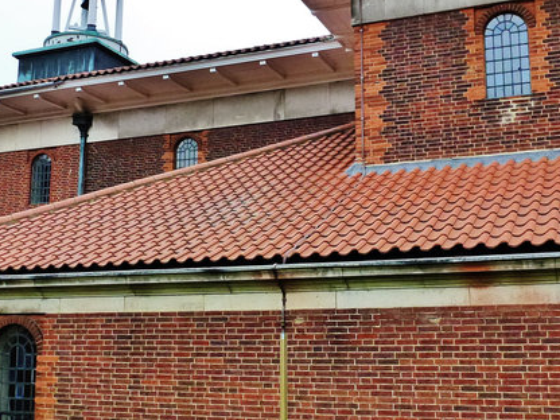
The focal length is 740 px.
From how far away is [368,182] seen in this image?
9.55 meters

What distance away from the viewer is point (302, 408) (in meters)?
7.79

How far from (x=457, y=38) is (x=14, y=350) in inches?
280

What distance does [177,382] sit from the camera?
27.6 feet

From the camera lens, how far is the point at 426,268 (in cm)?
727

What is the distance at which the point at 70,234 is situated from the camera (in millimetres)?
9906

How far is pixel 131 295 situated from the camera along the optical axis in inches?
344

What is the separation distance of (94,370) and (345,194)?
12.2 feet

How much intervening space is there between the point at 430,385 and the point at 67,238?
16.8 feet

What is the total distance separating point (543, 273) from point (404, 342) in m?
1.54

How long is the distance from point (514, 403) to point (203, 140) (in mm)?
9113

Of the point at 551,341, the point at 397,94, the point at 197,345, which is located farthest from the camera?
the point at 397,94

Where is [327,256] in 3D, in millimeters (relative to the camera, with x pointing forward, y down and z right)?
(7691, 485, 502)

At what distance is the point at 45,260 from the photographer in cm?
920

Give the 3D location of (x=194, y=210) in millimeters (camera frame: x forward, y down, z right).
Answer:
(9874, 9, -1133)

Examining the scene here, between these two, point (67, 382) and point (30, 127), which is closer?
point (67, 382)

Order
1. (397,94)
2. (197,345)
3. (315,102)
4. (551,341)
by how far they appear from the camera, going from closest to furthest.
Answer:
(551,341)
(197,345)
(397,94)
(315,102)

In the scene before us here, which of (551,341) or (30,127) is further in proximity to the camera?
(30,127)

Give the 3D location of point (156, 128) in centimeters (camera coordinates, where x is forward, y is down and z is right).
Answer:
(1513, -166, -250)

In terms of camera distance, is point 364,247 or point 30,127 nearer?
point 364,247

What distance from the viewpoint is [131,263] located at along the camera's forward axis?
857cm

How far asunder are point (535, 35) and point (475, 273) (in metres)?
3.97

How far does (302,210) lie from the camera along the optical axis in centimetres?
907
